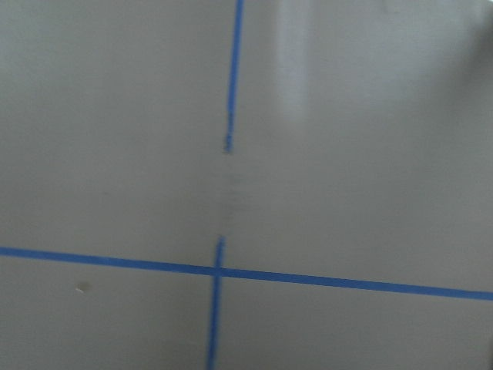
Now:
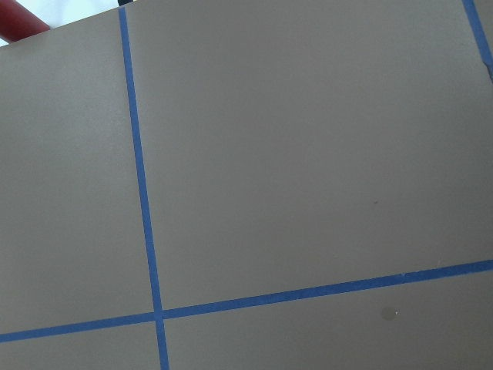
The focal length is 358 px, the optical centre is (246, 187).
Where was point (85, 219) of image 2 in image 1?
out of view
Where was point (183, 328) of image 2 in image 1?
out of view
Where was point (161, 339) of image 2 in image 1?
out of view
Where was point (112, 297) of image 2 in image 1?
out of view
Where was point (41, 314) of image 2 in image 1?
out of view
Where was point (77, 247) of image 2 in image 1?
out of view
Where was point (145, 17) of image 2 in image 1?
out of view
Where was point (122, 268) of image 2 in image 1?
out of view
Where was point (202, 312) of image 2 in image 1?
out of view
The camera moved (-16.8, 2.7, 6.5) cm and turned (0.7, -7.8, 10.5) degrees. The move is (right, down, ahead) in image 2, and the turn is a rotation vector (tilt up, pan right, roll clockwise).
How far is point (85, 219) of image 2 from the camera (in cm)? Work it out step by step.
In image 1: out of view, so can't triangulate
Depth ≈ 44.7 cm
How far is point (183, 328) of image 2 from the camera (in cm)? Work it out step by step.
In image 1: out of view, so can't triangulate
Depth ≈ 40.2 cm
